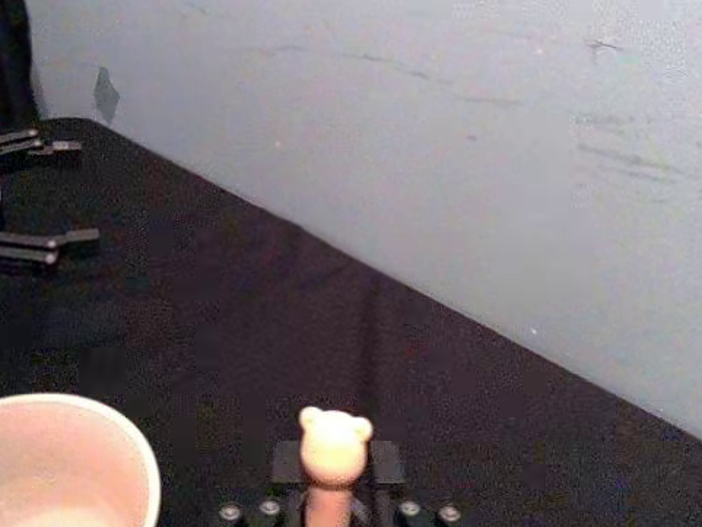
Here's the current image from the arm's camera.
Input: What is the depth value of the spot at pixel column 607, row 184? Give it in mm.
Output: Close to 375 millimeters.
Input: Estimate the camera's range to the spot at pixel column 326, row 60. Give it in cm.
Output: The camera is 48.6 centimeters from the spot at pixel column 326, row 60.
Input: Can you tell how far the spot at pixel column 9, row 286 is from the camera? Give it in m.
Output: The camera is 0.462 meters from the spot at pixel column 9, row 286.
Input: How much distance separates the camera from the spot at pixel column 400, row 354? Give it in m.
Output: Estimated at 0.429 meters.
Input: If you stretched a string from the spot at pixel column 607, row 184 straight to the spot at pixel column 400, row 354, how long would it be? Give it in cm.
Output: About 18.0 centimeters.
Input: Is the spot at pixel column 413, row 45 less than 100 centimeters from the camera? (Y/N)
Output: Y.
